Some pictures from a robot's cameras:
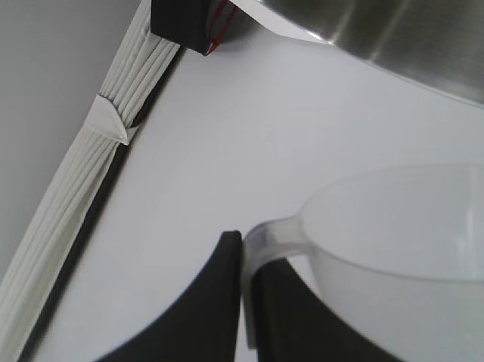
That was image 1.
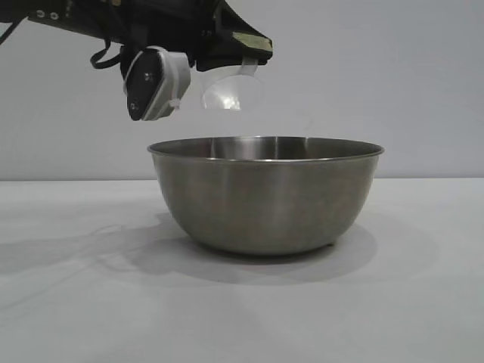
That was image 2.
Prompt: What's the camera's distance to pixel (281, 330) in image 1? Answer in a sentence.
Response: The z-distance from the camera to pixel (281, 330) in image 1 is 7.0 cm.

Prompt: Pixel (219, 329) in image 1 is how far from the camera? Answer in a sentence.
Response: Seen from the camera, pixel (219, 329) in image 1 lies at a depth of 7.1 cm.

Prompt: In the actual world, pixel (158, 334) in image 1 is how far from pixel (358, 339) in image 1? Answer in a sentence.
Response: The direct distance between pixel (158, 334) in image 1 and pixel (358, 339) in image 1 works out to 3.5 cm.

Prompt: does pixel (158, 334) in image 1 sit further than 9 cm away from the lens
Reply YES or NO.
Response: NO

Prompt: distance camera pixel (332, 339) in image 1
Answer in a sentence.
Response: The depth at pixel (332, 339) in image 1 is 6.7 cm.

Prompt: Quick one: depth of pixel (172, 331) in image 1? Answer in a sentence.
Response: Pixel (172, 331) in image 1 sits 6.9 cm from the camera.

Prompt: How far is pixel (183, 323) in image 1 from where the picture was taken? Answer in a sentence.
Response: As far as I can tell, pixel (183, 323) in image 1 is 7.2 cm from the camera.

